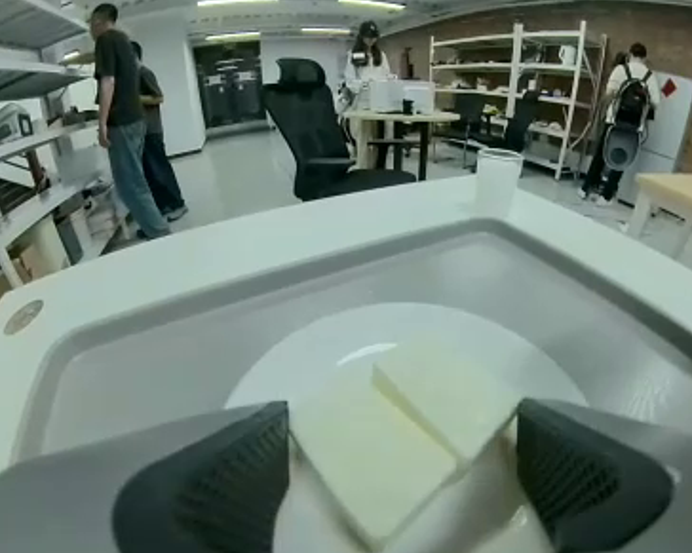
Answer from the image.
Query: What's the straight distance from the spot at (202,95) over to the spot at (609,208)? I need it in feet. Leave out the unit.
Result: 20.1
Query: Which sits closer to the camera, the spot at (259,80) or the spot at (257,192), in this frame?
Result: spot at (257,192)
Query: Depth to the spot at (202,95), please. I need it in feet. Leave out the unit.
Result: 14.8
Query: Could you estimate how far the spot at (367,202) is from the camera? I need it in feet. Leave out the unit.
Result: 1.0
